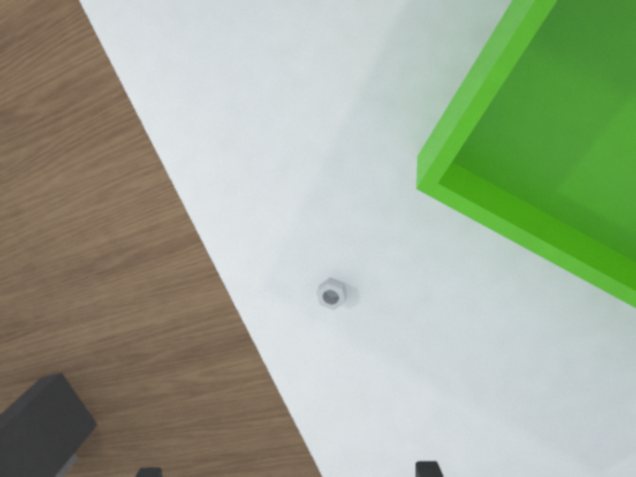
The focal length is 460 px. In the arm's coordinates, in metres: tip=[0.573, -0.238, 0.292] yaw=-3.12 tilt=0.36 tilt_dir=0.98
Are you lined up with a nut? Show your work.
Nut: pixel (329, 299)
Spot straight below the gripper: (365, 219)
Error right in the image ≈ -0.025 m
Error up in the image ≈ -0.062 m
Image right, in the arm's axes = (cos(yaw), sin(yaw)) = (cos(-3.12), sin(-3.12)) = (-1.000, -0.022)
Image up, in the arm's axes = (-sin(yaw), cos(yaw)) = (0.022, -1.000)
Move = error right × image right + error up × image up = -0.025 × (-1.000, -0.022) + (-0.062) × (0.022, -1.000) = (0.024, 0.063) m
Goal = tip + move = (0.573, -0.238) + (0.024, 0.063) = (0.597, -0.175) m
Length of the move = √(0.024² + 0.063²) = 0.067 m
Lined up (within 0.02 m)? 0.067 ≥ 0.02, so no
